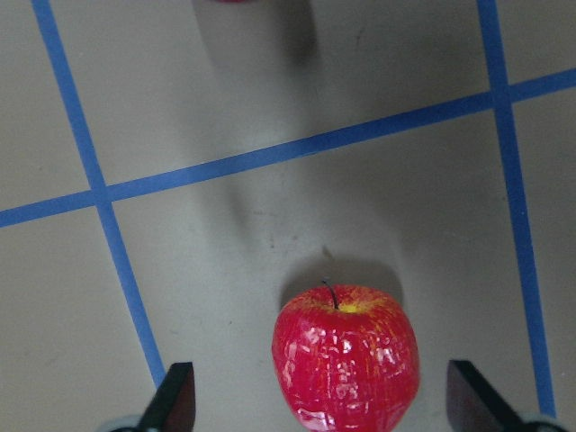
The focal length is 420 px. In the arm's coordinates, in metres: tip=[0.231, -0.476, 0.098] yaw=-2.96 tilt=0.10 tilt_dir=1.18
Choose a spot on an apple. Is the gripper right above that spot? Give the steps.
Apple: pixel (345, 350)
Going straight down, the gripper lands at: (320, 310)
Gap right in the image ≈ 0.011 m
Gap up in the image ≈ -0.013 m
Image right, in the arm's axes = (cos(yaw), sin(yaw)) = (cos(-2.96), sin(-2.96)) = (-0.984, -0.181)
Image up, in the arm's axes = (-sin(yaw), cos(yaw)) = (0.181, -0.984)
Move = gap right × image right + gap up × image up = 0.011 × (-0.984, -0.181) + (-0.013) × (0.181, -0.984) = (-0.013, 0.011) m
Goal = tip + move = (0.231, -0.476) + (-0.013, 0.011) = (0.218, -0.465) m
Length of the move = √((-0.013)² + 0.011²) = 0.017 m
Lined up (within 0.02 m)? 0.017 < 0.02, so yes
